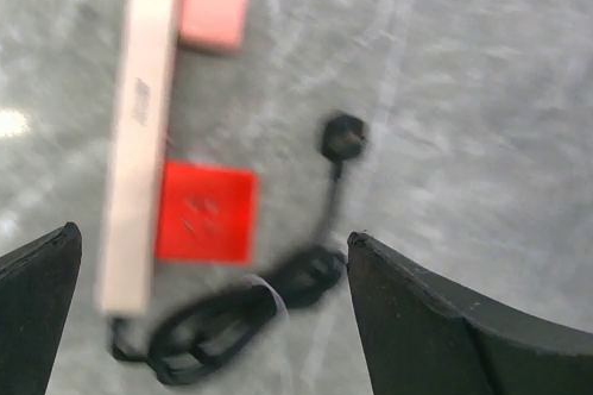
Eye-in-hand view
**Turn the image upside down: which of the strip or the pink plug would now appear lower?**
The pink plug

**Relative to the red cube at column 203, row 212, is the camera's pointing error a leftward one?**
No

